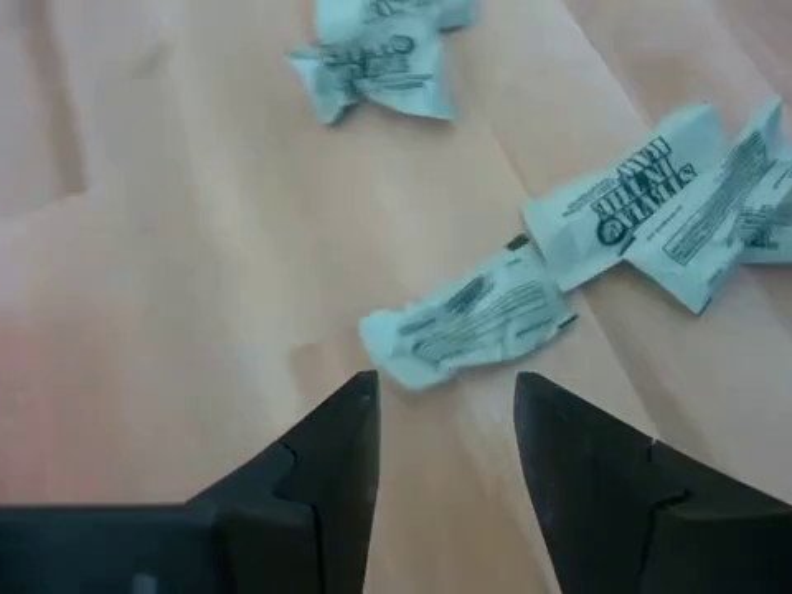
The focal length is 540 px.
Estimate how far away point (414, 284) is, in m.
0.159
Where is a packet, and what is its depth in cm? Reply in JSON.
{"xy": [497, 314], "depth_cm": 14.8}
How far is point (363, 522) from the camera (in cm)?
8.4
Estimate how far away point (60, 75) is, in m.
0.194
